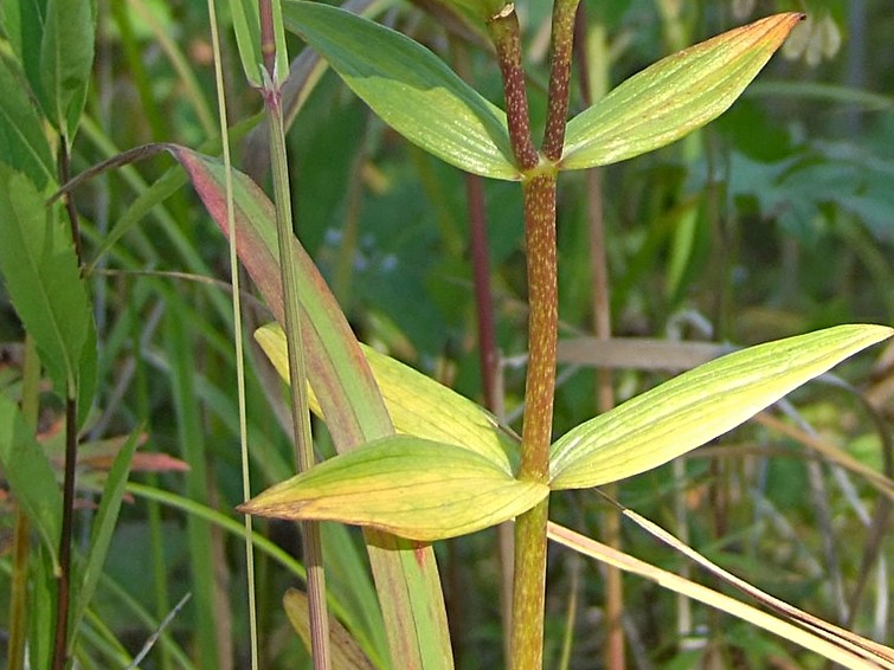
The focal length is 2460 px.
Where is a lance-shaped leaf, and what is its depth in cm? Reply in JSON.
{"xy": [388, 562], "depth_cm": 35.6}
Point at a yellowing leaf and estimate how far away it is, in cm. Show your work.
Pixel: (696, 405)
Endpoints: (551, 475), (889, 329)
Apparent span = √((889 - 551)² + (475 - 329)²) = 368 px
True span ≈ 5.4 cm
Depth = focal length · true span / apparent span = 2460 · 5.4 / 368 = 36.1 cm
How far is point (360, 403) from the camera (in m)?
0.36
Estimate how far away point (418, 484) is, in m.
0.34
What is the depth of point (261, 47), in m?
0.35
